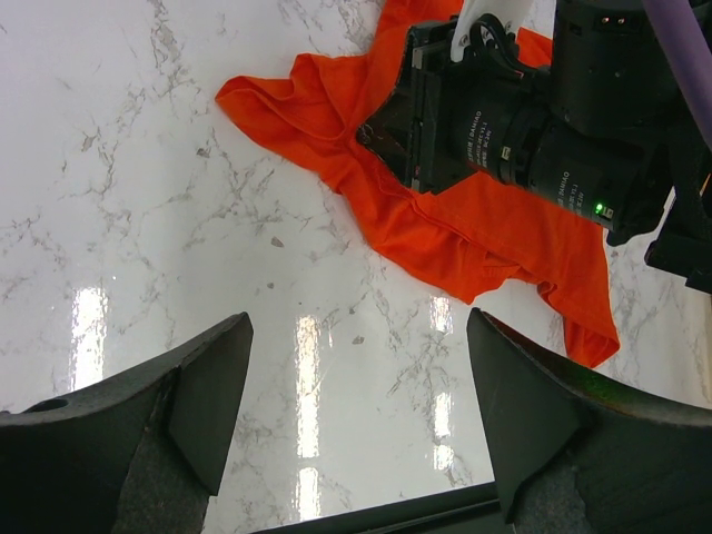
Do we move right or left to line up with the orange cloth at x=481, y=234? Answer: right
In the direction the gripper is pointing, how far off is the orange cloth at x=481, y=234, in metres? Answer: 0.205
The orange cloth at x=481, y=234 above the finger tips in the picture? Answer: yes
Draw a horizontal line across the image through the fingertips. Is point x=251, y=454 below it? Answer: yes
